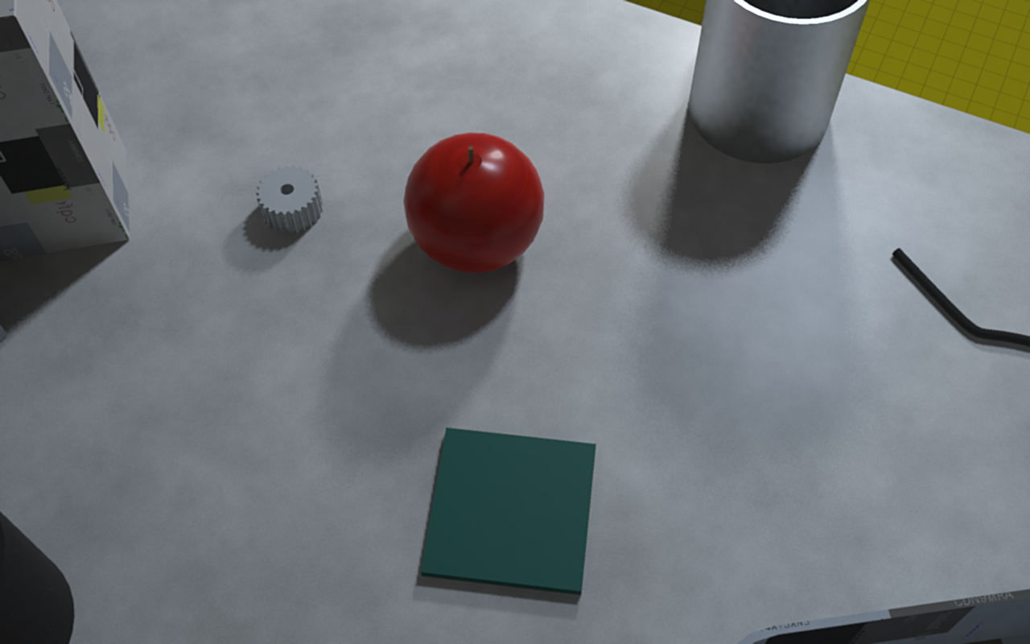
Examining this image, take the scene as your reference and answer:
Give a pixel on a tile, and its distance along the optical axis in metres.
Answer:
(510, 511), 0.539 metres

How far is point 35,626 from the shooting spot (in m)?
0.479

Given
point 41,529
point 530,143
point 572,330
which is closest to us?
point 41,529

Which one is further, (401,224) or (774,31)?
(401,224)

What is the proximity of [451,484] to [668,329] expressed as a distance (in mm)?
143

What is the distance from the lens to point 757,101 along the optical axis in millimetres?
614

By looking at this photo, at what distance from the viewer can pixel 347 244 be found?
62.8 centimetres

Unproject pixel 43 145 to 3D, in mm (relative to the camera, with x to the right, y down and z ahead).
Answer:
(-232, -87, 558)

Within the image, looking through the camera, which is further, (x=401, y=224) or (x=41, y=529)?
(x=401, y=224)

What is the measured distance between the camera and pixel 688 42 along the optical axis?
2.319 feet

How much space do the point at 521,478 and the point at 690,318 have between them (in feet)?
0.426

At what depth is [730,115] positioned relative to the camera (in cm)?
63.3

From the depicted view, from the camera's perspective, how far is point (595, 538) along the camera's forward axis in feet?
1.763

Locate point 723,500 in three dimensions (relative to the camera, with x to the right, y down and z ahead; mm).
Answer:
(101, 86, 547)

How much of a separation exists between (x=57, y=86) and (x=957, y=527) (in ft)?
1.559

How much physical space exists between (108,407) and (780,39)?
0.389m

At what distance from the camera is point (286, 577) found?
529mm

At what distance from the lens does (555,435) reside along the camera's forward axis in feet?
1.856
